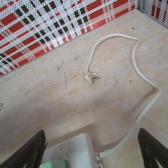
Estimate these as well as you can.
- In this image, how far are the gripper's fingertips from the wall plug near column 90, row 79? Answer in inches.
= 6.6
